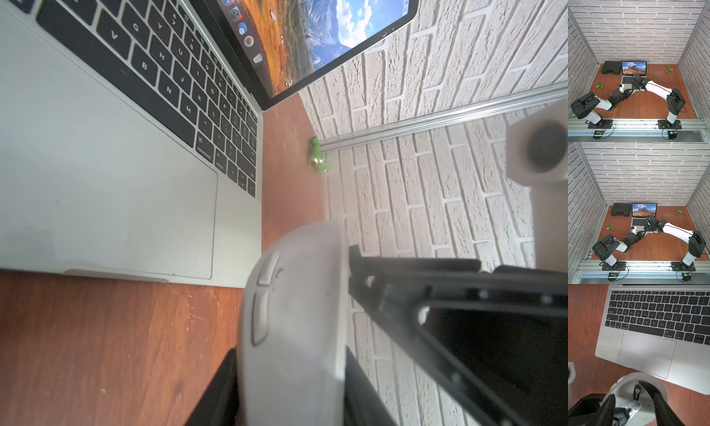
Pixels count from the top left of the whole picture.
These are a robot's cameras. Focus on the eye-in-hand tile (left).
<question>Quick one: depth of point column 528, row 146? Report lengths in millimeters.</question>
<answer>129 millimeters, roughly.</answer>
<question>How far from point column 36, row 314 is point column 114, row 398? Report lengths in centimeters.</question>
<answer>It's about 5.5 centimeters.</answer>
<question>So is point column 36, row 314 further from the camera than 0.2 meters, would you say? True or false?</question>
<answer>False</answer>
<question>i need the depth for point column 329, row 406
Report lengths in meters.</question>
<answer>Close to 0.062 meters.</answer>
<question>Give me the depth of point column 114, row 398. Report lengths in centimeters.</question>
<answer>That's 11.8 centimeters.</answer>
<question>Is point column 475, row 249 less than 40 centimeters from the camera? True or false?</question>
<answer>False</answer>
